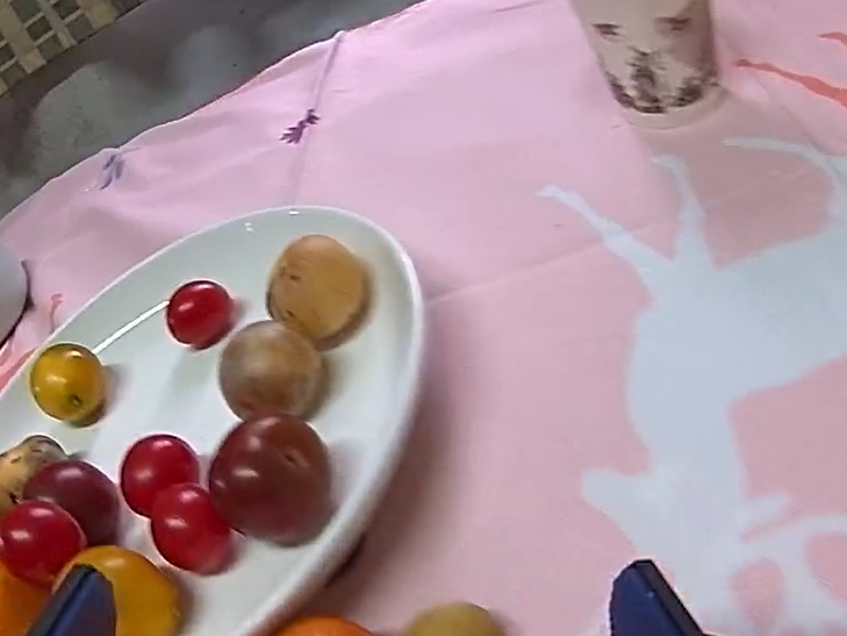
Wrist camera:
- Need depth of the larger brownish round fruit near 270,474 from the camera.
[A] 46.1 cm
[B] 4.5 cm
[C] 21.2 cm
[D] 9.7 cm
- [C]
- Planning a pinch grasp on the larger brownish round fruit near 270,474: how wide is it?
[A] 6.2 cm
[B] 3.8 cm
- [B]
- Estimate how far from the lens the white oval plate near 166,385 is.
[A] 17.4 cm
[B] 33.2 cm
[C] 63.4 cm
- [B]
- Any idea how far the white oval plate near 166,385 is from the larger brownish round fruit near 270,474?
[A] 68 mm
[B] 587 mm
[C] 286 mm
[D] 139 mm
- [D]
